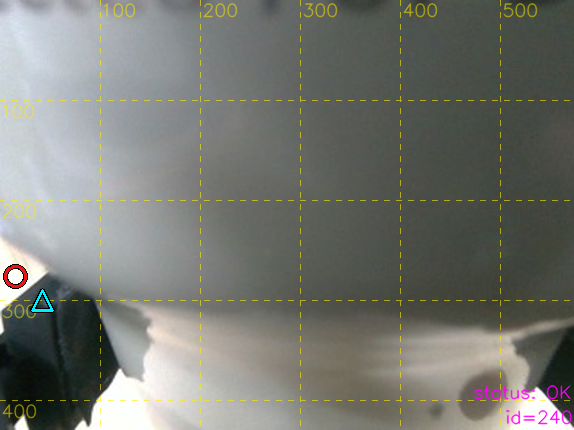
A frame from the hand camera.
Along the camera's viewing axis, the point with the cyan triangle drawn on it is 6.5 cm out.
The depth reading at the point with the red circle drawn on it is 25.9 cm.
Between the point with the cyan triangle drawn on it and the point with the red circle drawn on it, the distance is 24.3 cm.
